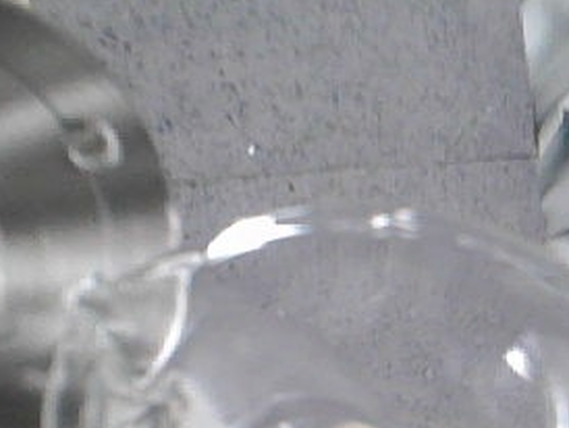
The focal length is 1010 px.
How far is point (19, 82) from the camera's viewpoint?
10.3cm

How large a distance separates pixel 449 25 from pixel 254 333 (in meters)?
0.399

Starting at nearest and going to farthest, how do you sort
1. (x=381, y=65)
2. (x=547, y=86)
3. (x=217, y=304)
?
(x=217, y=304) → (x=381, y=65) → (x=547, y=86)

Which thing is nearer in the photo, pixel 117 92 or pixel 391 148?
pixel 117 92

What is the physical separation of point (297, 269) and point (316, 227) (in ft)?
0.036

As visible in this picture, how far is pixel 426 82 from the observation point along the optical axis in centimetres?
46.1

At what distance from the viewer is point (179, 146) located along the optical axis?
1.110 ft

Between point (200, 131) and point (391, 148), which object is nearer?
point (200, 131)

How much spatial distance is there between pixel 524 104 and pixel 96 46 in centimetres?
28.4

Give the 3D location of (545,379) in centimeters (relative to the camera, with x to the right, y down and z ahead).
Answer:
(3.2, 2.0, 12.2)

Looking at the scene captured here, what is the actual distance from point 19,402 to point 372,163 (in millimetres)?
328

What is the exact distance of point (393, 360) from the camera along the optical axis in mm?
117

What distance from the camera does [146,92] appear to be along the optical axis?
1.081ft

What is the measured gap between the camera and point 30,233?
0.360 ft

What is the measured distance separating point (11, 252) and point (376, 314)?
0.137ft

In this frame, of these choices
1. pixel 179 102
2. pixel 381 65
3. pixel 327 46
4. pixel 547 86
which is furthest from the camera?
pixel 547 86

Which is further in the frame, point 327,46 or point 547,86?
point 547,86

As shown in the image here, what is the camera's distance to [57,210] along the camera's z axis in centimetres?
11.0

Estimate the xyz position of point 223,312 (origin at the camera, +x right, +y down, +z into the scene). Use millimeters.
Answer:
(-6, 10, 100)

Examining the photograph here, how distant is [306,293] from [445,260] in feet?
0.084

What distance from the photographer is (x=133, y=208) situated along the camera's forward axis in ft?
0.359

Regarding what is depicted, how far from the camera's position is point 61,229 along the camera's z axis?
0.110 metres

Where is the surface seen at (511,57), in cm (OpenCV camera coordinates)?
(11.8, -8.1, 52.6)
